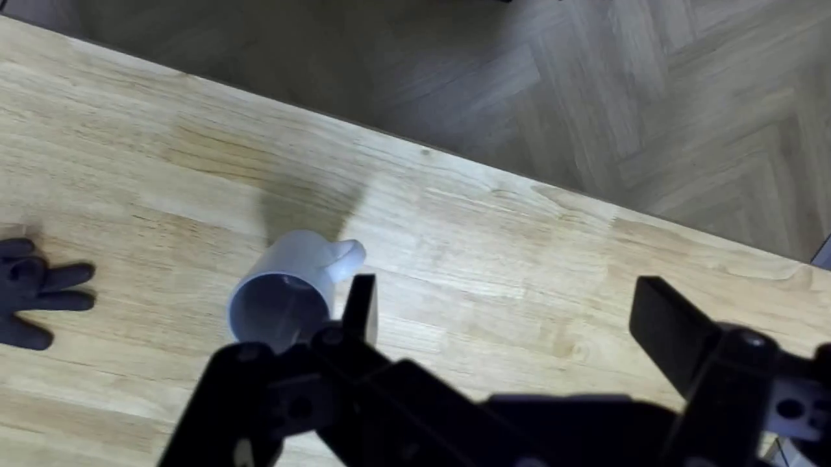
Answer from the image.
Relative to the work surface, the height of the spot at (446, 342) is 0 mm.
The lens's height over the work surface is 475 mm.
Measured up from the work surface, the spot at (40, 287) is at 20 mm.
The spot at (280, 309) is 62 mm above the work surface.
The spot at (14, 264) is 17 mm above the work surface.
